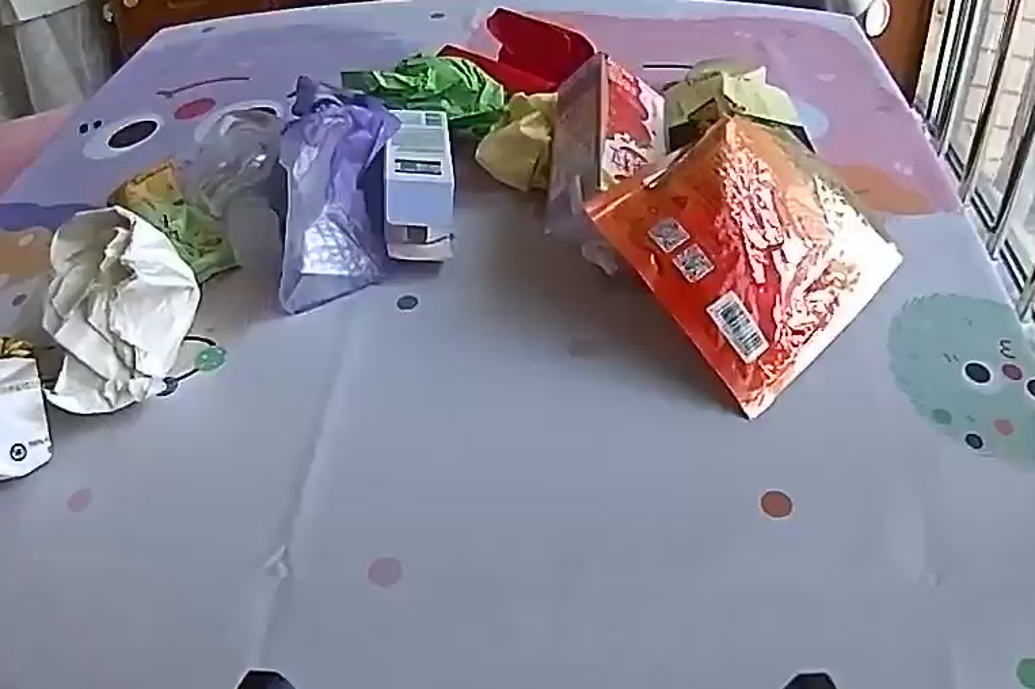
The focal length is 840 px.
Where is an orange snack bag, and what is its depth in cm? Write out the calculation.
Location: (754, 250)
Edges: (679, 155), (829, 341)
Apparent size = sqrt((829 - 679)**2 + (341 - 155)**2) = 239 px
Real size ~ 11.2 cm
Depth = focal length * real size / apparent size = 840 * 11.2 / 239 = 39.4 cm
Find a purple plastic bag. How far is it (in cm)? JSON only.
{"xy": [333, 133], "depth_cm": 37.1}
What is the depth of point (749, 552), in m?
0.313
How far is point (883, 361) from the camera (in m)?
0.375
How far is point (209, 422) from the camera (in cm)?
36.5
